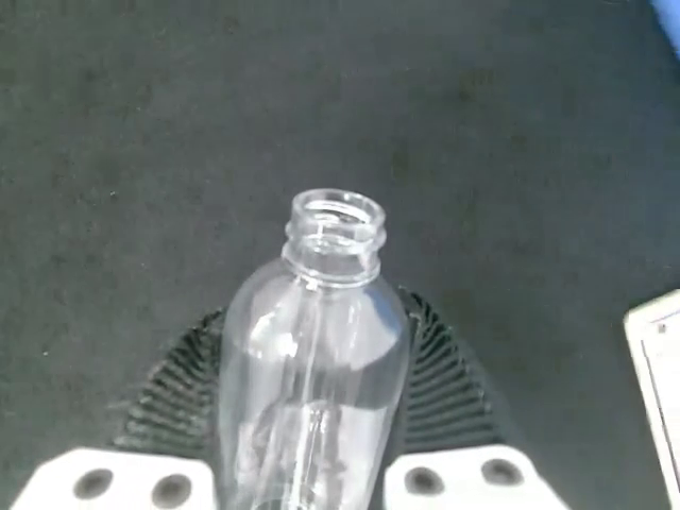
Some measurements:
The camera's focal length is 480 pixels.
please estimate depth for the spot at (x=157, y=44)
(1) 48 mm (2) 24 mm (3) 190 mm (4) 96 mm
(3) 190 mm
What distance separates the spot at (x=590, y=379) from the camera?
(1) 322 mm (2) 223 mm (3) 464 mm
(2) 223 mm
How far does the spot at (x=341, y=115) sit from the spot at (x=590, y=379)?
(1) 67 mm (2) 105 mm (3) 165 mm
(3) 165 mm
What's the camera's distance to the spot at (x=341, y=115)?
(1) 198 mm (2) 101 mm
(1) 198 mm
